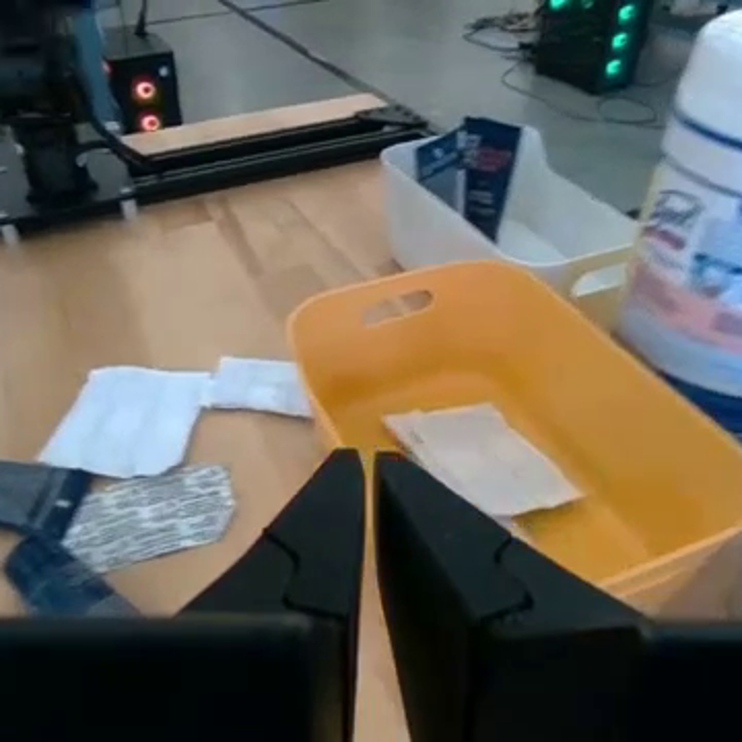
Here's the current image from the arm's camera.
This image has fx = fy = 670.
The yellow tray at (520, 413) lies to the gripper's right.
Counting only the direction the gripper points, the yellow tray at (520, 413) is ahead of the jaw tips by 260 millimetres.
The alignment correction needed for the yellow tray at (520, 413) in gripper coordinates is 111 millimetres to the right and 108 millimetres down.
